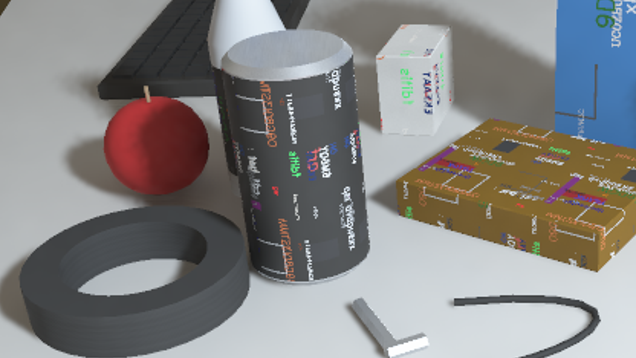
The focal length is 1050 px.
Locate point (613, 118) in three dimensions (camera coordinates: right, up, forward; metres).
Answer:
(0.179, 0.037, 0.625)

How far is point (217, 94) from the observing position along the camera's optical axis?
25.28 inches

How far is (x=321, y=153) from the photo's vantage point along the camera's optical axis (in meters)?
0.53

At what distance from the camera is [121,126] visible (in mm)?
652

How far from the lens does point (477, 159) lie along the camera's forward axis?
2.049 ft

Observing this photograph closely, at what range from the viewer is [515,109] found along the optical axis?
29.56 inches

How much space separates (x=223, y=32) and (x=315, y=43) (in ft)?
0.32

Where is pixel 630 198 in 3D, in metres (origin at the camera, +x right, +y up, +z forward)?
(0.171, -0.010, 0.562)

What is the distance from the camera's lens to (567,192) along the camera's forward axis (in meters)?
0.58

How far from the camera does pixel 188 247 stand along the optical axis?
0.59 m

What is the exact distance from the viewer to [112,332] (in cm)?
51.3
